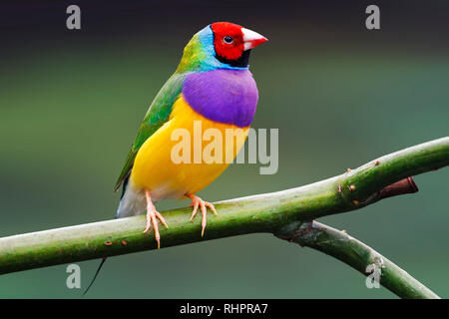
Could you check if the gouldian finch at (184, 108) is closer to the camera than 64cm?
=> yes
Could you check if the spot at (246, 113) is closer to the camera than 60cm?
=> yes
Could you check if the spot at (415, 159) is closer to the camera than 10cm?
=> no
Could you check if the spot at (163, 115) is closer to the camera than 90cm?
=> yes
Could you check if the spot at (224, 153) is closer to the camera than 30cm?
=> no
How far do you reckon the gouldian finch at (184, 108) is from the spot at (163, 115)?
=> Approximately 14mm.
